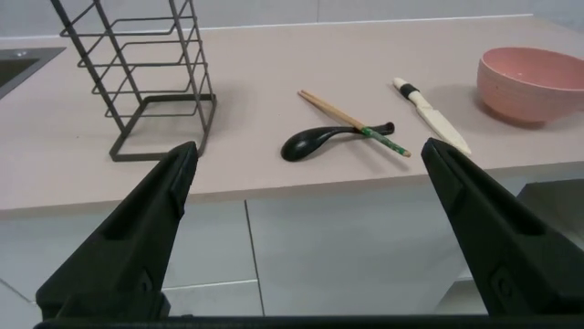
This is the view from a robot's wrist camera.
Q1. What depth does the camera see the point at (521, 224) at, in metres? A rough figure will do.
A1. 0.09 m

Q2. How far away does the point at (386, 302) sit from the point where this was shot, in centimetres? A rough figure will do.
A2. 63 cm

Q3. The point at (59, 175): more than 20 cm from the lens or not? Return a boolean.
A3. true

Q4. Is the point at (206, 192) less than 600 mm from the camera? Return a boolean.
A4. true

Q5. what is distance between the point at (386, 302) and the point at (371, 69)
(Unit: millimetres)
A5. 479 mm

